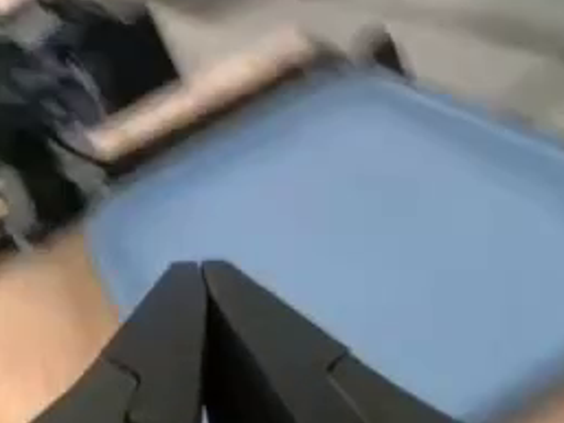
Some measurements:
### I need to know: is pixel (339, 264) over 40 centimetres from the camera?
Yes

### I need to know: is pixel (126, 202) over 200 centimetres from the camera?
No

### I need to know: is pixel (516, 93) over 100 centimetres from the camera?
Yes

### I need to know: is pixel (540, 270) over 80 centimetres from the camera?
No

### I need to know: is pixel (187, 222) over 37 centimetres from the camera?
Yes

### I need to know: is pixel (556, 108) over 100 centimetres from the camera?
Yes

